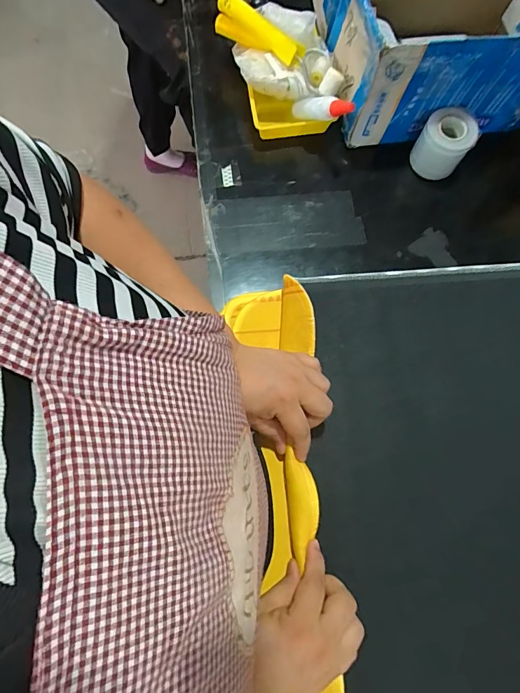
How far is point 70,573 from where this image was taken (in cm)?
14.5

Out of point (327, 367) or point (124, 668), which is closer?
point (124, 668)

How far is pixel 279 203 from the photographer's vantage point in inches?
21.62

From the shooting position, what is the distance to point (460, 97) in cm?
50.8

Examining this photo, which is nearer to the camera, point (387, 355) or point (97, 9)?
point (387, 355)

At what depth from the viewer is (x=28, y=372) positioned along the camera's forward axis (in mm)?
150

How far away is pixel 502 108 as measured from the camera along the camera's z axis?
0.531 m

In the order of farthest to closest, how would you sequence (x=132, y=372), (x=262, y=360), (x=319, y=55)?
(x=319, y=55)
(x=262, y=360)
(x=132, y=372)

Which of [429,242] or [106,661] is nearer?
[106,661]

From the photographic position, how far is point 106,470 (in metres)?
0.163

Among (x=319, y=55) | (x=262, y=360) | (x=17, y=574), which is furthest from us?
(x=319, y=55)

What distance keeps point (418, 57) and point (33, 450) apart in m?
0.529

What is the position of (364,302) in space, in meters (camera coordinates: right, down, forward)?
(0.127, -0.054, 0.476)

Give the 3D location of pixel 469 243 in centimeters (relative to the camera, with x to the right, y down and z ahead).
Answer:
(29.2, -14.4, 54.5)

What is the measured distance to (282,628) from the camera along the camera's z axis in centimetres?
32.8

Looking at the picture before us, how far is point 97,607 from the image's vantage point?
0.149 meters

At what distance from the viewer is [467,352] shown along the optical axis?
463 millimetres

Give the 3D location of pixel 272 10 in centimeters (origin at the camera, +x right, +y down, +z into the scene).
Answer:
(1.7, -46.4, 53.7)

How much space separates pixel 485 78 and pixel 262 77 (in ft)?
0.916

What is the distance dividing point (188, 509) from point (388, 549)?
13.58 inches

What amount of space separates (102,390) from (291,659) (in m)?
0.292

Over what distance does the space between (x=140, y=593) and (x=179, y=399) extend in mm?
87

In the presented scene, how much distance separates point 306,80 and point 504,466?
55.9cm
